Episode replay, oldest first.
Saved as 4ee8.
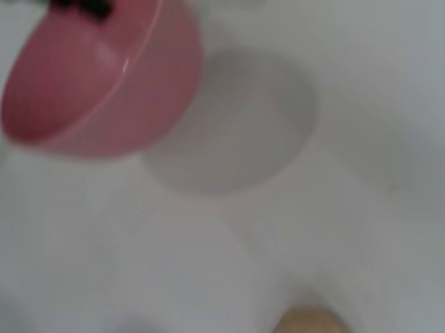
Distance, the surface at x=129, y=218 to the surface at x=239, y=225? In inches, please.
3.9 in or so.
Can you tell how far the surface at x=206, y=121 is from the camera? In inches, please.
That's 15.0 in.
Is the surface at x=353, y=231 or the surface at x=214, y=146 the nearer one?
It looks like the surface at x=353, y=231 is nearer.
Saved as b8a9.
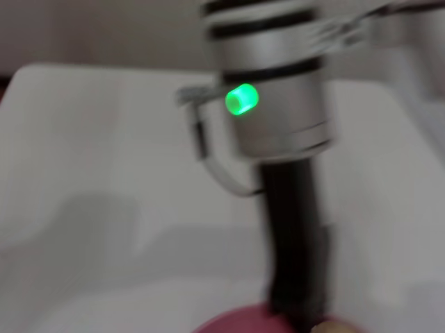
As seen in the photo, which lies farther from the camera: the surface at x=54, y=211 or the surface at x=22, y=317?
The surface at x=54, y=211 is the more distant one.
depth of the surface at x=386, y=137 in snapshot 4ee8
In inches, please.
Looks like 12.9 in.
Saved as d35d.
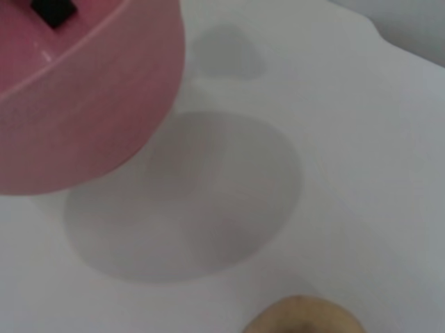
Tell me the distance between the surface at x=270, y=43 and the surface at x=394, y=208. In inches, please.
My estimate is 8.4 in.
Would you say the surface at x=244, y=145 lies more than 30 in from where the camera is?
No.
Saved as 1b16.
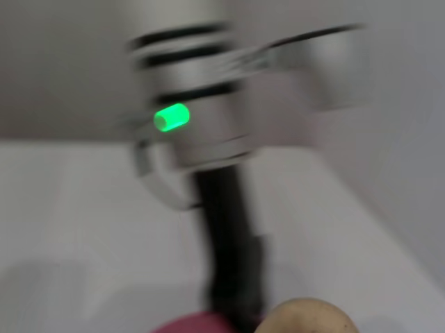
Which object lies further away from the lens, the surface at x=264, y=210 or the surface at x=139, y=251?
The surface at x=264, y=210 is deeper.
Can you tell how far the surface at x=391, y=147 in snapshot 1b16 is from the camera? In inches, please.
I'd estimate 21.6 in.
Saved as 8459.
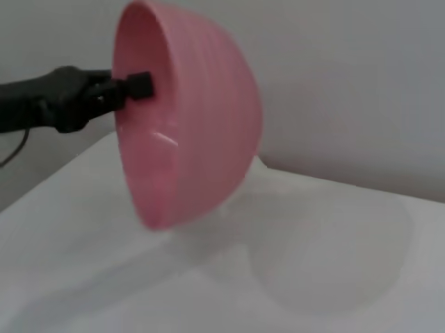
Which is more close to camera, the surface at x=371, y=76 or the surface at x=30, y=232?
The surface at x=371, y=76 sits closer.
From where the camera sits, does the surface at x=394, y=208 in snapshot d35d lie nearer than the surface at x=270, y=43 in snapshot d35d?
Yes.
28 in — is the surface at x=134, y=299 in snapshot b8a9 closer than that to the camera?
Yes.
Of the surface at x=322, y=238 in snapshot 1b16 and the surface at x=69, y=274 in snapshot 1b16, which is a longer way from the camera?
Probably the surface at x=322, y=238 in snapshot 1b16.
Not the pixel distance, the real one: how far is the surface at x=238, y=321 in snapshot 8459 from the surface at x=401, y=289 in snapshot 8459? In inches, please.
Best guess: 5.4 in.
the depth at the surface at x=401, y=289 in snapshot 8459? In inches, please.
13.5 in, roughly.
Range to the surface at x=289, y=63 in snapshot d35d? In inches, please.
Depth: 15.1 in.
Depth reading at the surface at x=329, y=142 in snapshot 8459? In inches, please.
18.3 in.
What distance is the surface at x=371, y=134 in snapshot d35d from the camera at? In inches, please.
It's roughly 12.2 in from the lens.
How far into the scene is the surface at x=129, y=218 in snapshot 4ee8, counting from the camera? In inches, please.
That's 14.1 in.
